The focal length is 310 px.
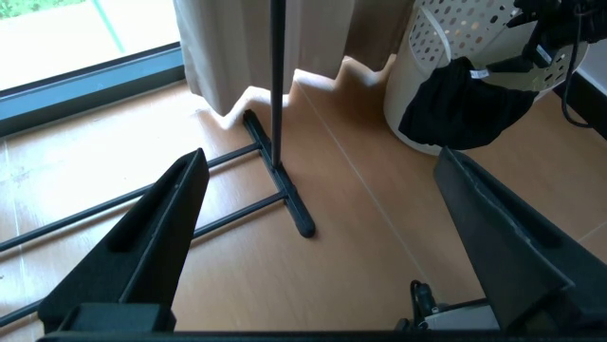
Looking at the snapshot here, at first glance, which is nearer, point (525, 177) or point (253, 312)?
point (253, 312)

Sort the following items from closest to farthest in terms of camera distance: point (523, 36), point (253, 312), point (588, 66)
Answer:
point (253, 312), point (523, 36), point (588, 66)

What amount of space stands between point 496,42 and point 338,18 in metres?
0.46

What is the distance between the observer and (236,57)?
776 mm

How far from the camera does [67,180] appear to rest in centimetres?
77.6

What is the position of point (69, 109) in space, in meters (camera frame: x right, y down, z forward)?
(-0.621, -0.163, 0.836)

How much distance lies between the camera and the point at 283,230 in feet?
2.52

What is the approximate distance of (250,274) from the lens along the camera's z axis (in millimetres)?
714

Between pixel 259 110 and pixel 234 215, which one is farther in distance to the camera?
pixel 259 110

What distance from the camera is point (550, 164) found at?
929 mm

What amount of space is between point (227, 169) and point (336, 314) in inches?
17.65

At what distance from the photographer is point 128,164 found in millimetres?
809

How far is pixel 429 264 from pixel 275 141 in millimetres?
478

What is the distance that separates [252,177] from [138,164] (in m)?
0.30

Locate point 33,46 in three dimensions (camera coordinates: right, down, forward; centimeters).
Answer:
(-67.1, -31.2, 78.3)

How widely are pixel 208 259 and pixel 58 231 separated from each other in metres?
0.36

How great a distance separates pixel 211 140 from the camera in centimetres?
86.2

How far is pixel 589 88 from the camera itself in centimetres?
99.0

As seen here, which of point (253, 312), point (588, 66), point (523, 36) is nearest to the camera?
point (253, 312)

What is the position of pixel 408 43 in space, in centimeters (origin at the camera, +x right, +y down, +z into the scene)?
(24.7, -28.6, 69.9)

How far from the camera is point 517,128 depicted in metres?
0.98

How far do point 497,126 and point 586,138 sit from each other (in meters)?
0.65
